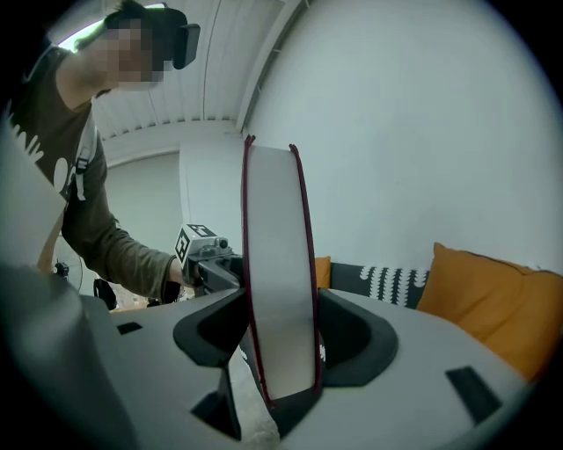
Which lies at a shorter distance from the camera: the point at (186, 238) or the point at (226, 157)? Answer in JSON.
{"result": "point at (186, 238)"}
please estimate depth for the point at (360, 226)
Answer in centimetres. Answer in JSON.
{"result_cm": 65.2}
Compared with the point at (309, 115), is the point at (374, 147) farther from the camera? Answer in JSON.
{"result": false}
